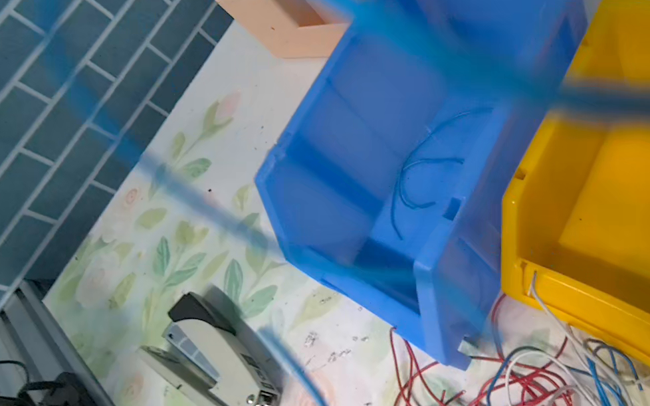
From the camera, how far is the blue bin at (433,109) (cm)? 38.4cm
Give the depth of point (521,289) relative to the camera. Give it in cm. 24.8cm
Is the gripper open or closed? Can't tell, gripper not visible
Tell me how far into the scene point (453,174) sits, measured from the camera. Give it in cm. 35.3cm
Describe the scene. A floral-patterned surface holds blue, yellow and peach plastic bins, with a stapler nearby and a tangle of red, white and blue wires at the lower right. The blue bin has a few thin blue wires inside, and blurry blue strands cross the foreground. Bluish-grey brick-patterned tiles are at the upper left.
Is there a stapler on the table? Yes, there is
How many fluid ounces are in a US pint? There are 16 fluid ounces in a US pint.
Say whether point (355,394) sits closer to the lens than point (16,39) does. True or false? true
